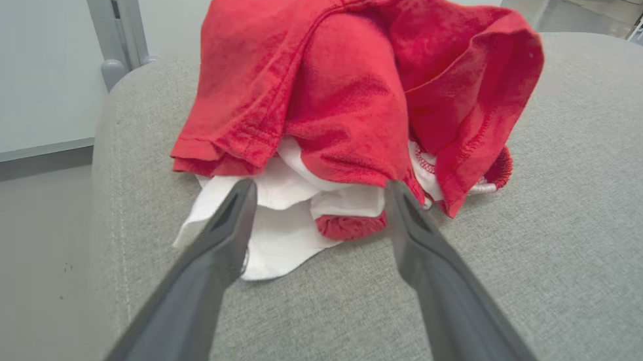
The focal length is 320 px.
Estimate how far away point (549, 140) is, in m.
0.29
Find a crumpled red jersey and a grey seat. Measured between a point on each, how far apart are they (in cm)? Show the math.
Crumpled red jersey: pixel (348, 77), depth ≈ 15.2 cm
Grey seat: pixel (611, 189), depth ≈ 24.6 cm
Gap across the image ≈ 22.8 cm
Depth gap = 24.6 − 15.2 = 9.4 cm
Distance = √(gap across the image² + depth gap²) = √(22.8² + 9.4²) = 24.7 cm
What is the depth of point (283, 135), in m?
0.17
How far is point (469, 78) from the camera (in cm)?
16.4
